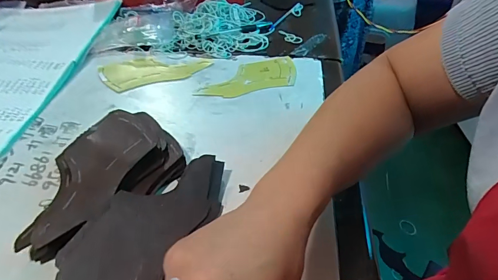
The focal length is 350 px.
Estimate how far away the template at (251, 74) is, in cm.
47.8
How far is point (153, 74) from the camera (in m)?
0.497
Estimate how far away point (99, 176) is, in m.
0.322
